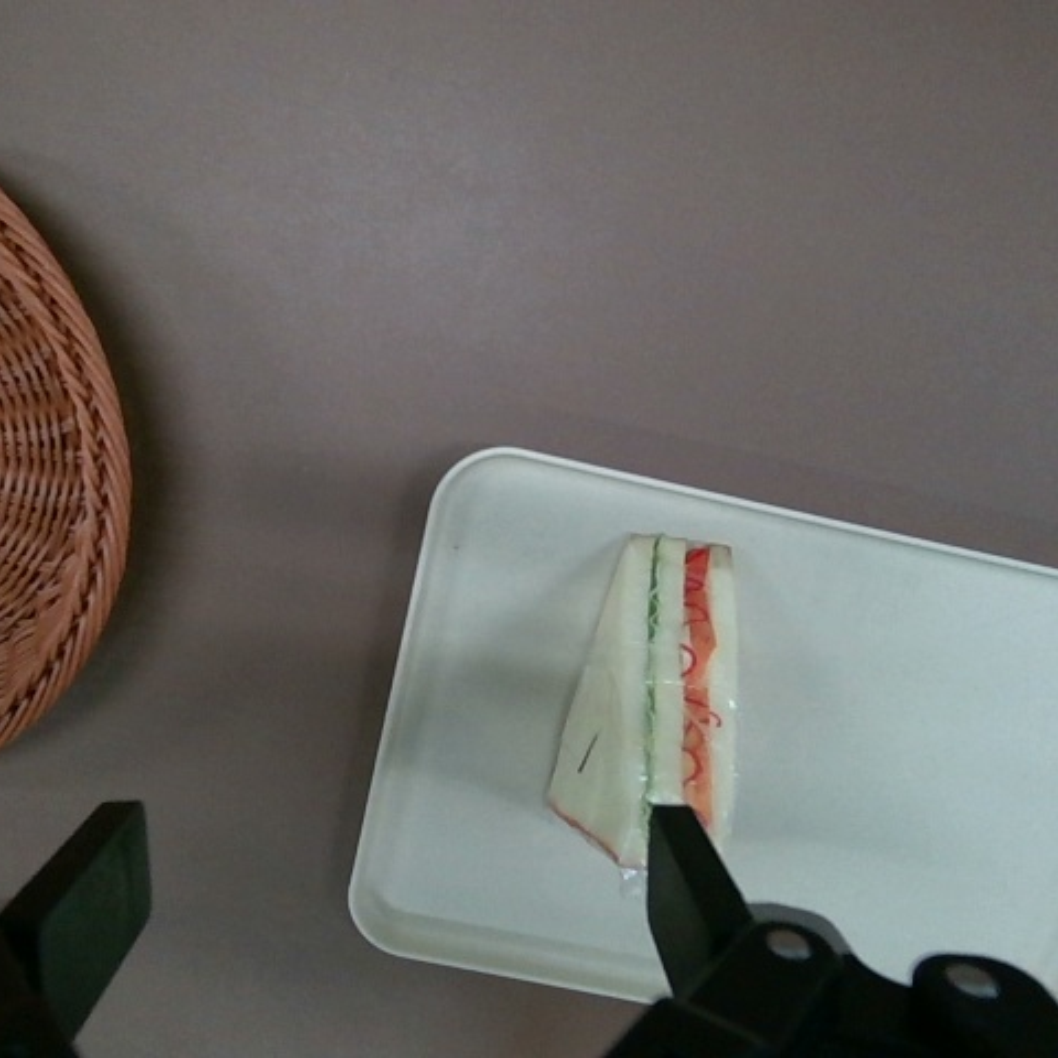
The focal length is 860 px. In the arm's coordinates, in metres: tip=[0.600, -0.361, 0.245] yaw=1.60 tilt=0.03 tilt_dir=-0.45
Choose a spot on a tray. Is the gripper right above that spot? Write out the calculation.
Tray: pixel (955, 728)
Spot straight below the gripper: (446, 554)
Offset right in the image ≈ 0.248 m
Offset up in the image ≈ -0.091 m
Image right, in the arm's axes = (cos(yaw), sin(yaw)) = (cos(1.60), sin(1.60)) = (-0.029, 1.000)
Image up, in the arm's axes = (-sin(yaw), cos(yaw)) = (-1.000, -0.029)
Move = offset right * image right + offset up * image up = 0.248 * (-0.029, 1.000) + (-0.091) * (-1.000, -0.029) = (0.084, 0.251) m
Goal = tip + move = (0.600, -0.361) + (0.084, 0.251) = (0.684, -0.110) m
Distance to move = sqrt(0.084^2 + 0.251^2) = 0.265 m
Lined up (within 0.02 m)? 0.265 >= 0.02, so no
